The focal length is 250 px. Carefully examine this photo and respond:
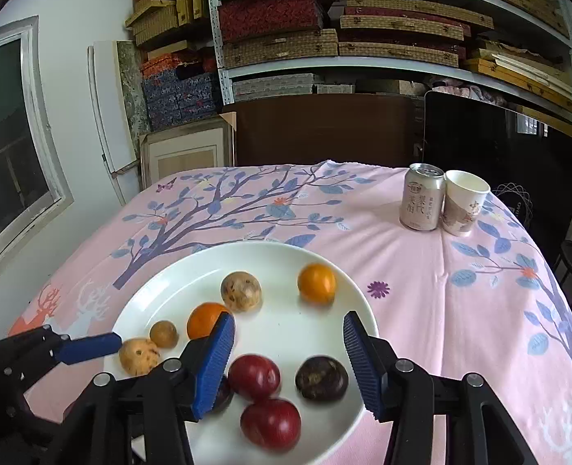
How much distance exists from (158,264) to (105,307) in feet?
0.34

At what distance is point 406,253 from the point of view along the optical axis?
30.7cm

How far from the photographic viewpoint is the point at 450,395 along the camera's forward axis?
5.7cm

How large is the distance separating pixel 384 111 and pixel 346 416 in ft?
3.61

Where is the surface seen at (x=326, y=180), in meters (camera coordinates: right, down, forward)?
(0.082, -0.106, 0.503)

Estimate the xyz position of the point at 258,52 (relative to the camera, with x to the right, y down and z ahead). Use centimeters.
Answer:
(-12.9, -83.0, 93.4)

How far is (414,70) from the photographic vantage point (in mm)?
819

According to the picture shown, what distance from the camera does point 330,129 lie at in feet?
3.44

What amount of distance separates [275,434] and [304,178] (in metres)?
0.46

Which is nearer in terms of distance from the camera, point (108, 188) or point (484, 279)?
point (484, 279)

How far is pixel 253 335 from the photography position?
0.743 feet

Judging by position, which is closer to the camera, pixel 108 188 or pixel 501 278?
pixel 501 278

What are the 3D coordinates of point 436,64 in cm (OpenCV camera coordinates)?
(63.8, -74.6, 76.1)

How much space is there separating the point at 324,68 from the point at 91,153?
4.236 feet

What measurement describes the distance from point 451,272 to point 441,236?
8.1 cm

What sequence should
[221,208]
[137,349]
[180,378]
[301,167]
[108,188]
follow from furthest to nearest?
1. [108,188]
2. [301,167]
3. [221,208]
4. [137,349]
5. [180,378]

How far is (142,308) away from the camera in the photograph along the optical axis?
0.24 m

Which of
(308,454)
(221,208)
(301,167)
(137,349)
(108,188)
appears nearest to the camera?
(308,454)

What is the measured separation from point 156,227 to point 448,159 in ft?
3.44

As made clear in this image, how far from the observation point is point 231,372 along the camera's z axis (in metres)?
0.17

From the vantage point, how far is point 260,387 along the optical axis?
154 millimetres

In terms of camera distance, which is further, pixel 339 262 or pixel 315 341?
pixel 339 262

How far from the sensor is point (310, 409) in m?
0.16
